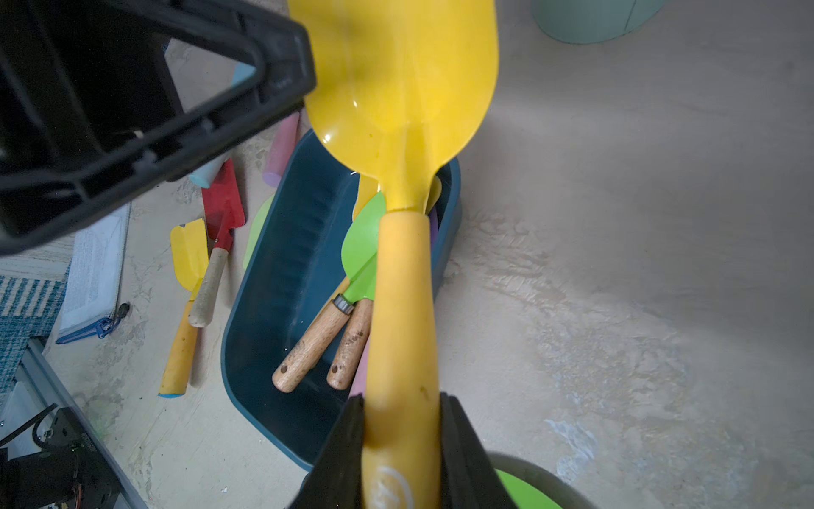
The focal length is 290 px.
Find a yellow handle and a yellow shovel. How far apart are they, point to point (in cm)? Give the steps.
Yellow handle: at (402, 418), depth ≈ 7.2 cm
Yellow shovel: at (405, 59), depth ≈ 10.0 cm
Gap across the image ≈ 10.2 cm
Depth gap = 10.0 − 7.2 = 2.8 cm
Straight-line distance = √(gap across the image² + depth gap²) = √(10.2² + 2.8²) = 10.6 cm
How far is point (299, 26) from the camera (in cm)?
8.1
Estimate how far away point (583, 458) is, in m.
0.194
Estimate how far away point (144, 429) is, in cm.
37.6
